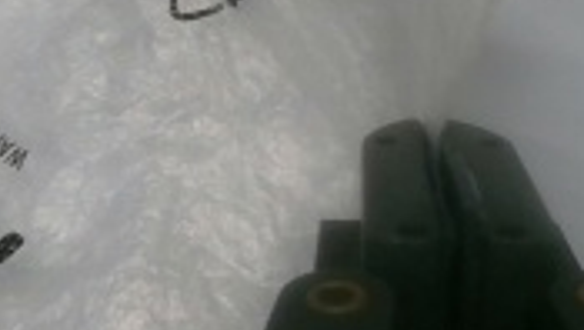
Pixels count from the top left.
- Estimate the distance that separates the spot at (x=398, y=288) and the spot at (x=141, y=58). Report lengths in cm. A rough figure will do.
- 6 cm
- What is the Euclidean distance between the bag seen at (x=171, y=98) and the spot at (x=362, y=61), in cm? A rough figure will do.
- 3 cm
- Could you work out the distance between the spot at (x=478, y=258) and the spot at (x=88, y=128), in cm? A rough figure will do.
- 6 cm
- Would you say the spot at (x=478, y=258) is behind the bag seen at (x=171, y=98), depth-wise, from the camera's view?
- no
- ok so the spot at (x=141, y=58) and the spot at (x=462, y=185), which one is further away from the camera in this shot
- the spot at (x=141, y=58)
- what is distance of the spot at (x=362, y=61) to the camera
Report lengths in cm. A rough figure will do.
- 12 cm
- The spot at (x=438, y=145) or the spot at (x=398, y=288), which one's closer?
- the spot at (x=398, y=288)
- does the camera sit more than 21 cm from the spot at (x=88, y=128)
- no
